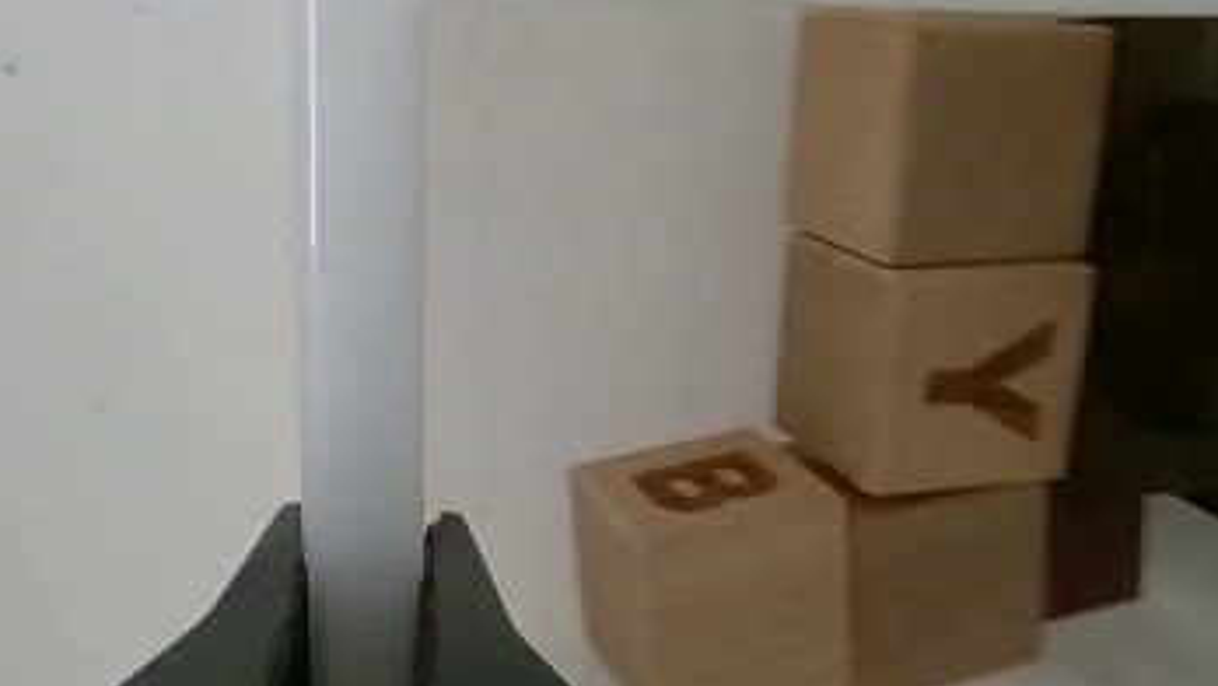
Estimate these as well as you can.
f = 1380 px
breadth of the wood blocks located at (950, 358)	4.1 cm
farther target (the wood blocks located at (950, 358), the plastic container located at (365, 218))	the wood blocks
